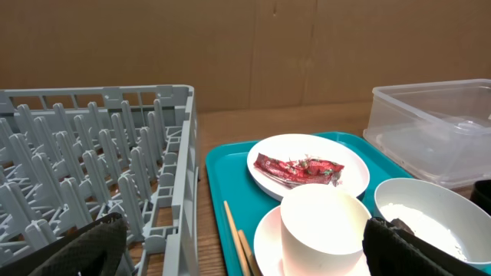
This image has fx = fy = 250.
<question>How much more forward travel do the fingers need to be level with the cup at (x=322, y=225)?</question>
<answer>approximately 3.2 in</answer>
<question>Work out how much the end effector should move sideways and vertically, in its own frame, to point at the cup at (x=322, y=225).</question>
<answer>right by 2.5 in / down by 3.2 in</answer>
